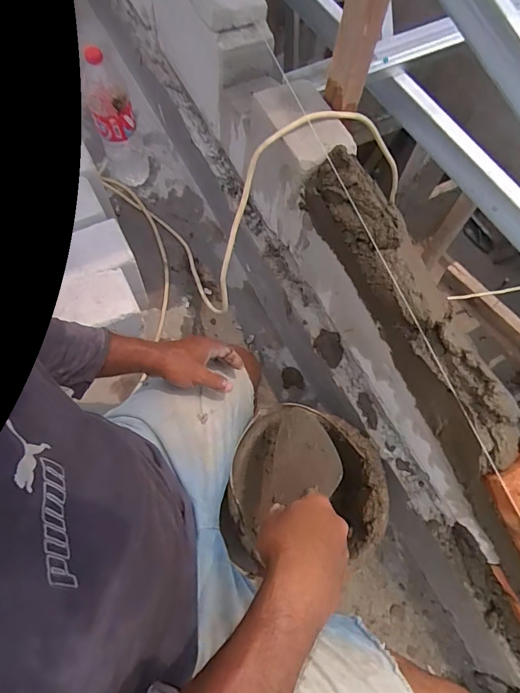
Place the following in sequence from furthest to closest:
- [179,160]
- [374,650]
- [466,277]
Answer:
[466,277] > [179,160] > [374,650]

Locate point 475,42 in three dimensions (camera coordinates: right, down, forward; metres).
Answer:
(0.394, -0.556, 0.811)

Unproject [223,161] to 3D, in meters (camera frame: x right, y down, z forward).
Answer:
(-0.073, -0.374, 0.898)

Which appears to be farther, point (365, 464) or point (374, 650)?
point (365, 464)

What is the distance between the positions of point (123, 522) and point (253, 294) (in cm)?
68.8

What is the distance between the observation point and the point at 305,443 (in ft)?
1.927

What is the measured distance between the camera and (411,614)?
2.470ft

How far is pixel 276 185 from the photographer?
736 mm

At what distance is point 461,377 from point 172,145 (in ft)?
2.919

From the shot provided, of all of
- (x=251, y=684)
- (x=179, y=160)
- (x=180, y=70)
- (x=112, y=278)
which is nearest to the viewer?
(x=251, y=684)

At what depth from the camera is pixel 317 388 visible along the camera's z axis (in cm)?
90.1

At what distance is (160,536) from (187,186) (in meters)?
0.876

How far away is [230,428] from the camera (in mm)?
693

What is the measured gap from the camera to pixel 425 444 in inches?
25.20

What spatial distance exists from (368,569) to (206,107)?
3.043ft

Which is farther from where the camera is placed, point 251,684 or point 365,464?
point 365,464

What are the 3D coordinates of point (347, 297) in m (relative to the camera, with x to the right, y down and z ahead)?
(0.131, -0.074, 0.663)

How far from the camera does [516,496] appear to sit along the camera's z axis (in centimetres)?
51.0

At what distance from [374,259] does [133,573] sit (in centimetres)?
43.7

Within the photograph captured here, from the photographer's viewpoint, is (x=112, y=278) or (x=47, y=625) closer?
(x=47, y=625)

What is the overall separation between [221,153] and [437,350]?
61.7 cm

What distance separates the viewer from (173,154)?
3.539 ft

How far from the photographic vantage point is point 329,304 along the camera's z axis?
74.2 cm
